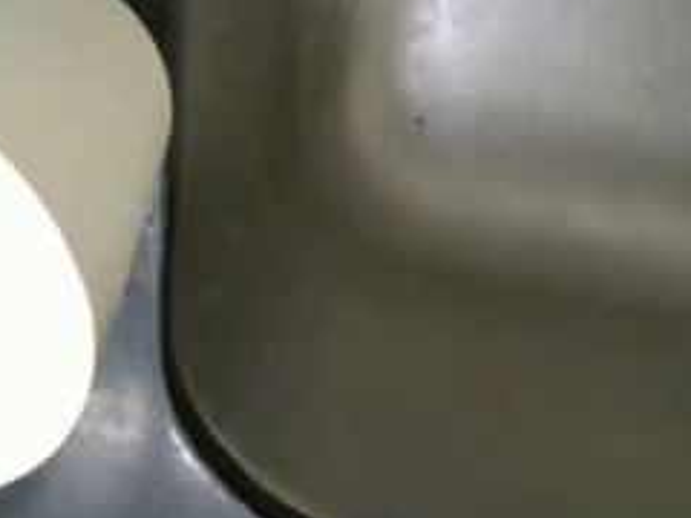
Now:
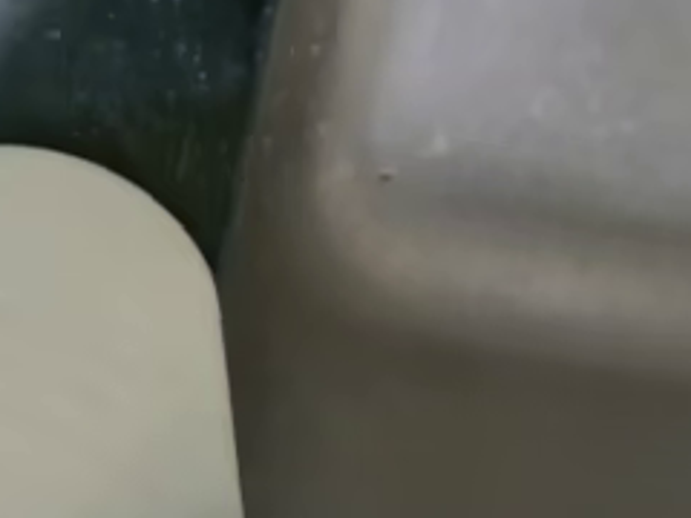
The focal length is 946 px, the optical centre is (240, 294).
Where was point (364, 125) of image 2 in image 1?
[397, 68]
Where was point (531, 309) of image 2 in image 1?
[565, 246]
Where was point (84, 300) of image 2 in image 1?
[18, 1]
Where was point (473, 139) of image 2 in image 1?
[499, 81]
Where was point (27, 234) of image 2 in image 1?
out of view
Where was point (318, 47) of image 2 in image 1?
out of view
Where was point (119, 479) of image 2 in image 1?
out of view
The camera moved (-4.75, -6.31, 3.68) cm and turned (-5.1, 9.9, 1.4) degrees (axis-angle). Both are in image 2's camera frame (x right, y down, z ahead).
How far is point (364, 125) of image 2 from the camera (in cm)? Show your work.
Match in image 1: (397, 68)
Lens distortion: small
Corrected for the turn = (397, 68) rotated by (5.1, -9.9, -1.4) degrees = (227, -22)
Parallax in y = -22 - 125 = -147 px
Pixels from centre = -22 - 294 = -316 px
Depth = (focal length * move down - pixels from centre * move ahead) / parallax = (946 * (-6.31) - (-316) * 3.68) / (-147) = (-5969.26 - (-1162.88)) / (-147) = -4806.38 / (-147) = 32.7 cm
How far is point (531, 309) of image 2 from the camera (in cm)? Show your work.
Match in image 1: (565, 246)
Lens distortion: small
Corrected for the turn = (565, 246) rotated by (5.1, -9.9, -1.4) degrees = (391, 159)
Parallax in y = 159 - 309 = -150 px
Pixels from centre = 159 - 294 = -135 px
Depth = (focal length * move down - pixels from centre * move ahead) / parallax = (946 * (-6.31) - (-135) * 3.68) / (-150) = (-5969.26 - (-496.8)) / (-150) = -5472.46 / (-150) = 36.5 cm
